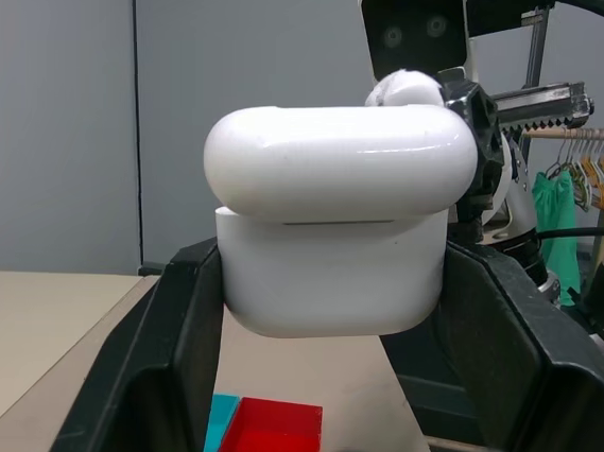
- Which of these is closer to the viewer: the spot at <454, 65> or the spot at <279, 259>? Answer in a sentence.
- Pretty sure it's the spot at <279, 259>.
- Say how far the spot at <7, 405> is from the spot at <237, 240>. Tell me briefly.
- 0.446m or so.
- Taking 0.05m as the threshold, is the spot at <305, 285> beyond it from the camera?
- yes
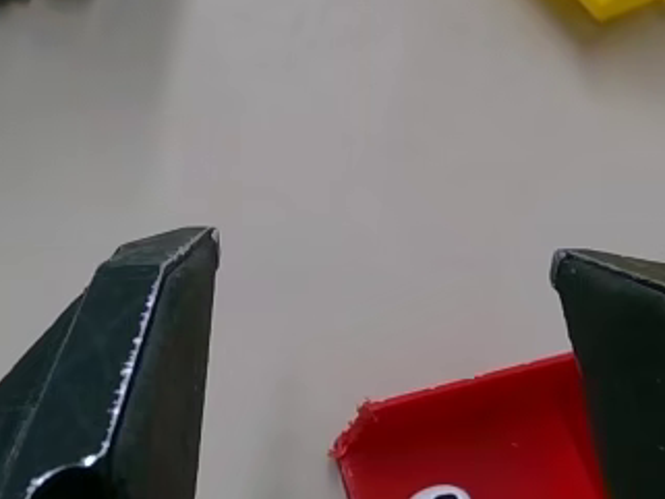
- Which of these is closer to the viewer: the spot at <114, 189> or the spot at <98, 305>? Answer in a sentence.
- Pretty sure it's the spot at <98, 305>.
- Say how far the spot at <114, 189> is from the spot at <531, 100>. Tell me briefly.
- 0.154m or so.
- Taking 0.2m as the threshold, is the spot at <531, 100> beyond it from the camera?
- yes
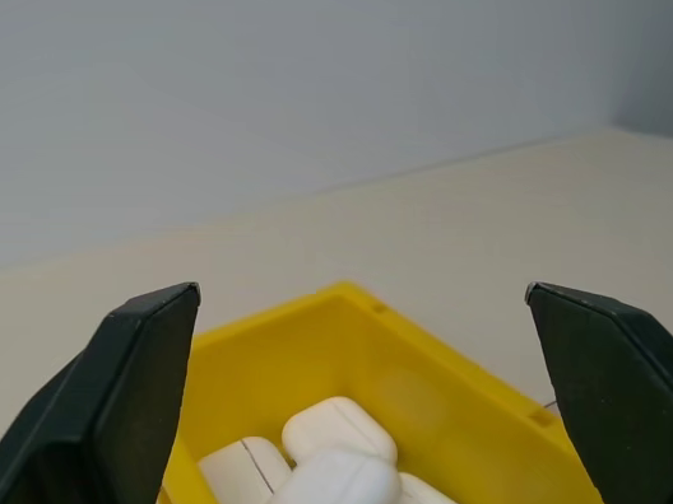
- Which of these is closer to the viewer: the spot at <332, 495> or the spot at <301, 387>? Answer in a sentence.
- Pretty sure it's the spot at <332, 495>.
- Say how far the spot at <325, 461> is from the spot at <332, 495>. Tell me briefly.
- 0.015m or so.
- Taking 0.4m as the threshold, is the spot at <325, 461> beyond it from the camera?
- no
